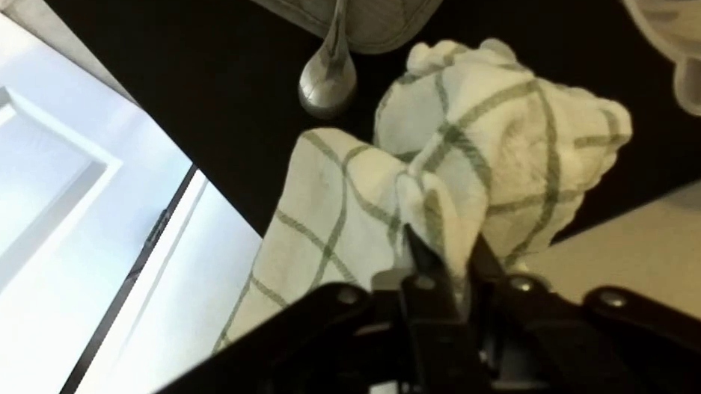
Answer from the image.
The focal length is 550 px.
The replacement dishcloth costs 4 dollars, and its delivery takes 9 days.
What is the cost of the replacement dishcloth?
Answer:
4 dollars.
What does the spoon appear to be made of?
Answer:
Shiny metal.
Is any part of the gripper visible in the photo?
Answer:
Yes, it is.
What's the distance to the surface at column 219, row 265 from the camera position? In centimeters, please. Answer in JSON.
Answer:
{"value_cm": 73.0}
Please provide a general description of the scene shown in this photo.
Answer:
A dark gripper at the bottom of the view is holding a crumpled white cloth with a green checked pattern over a dark surface. A shiny spoon lies nearby, with part of a padded fabric item at the top edge and part of a pale object at the upper right. Bright white panels are visible on the left.
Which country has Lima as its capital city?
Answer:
Peru.
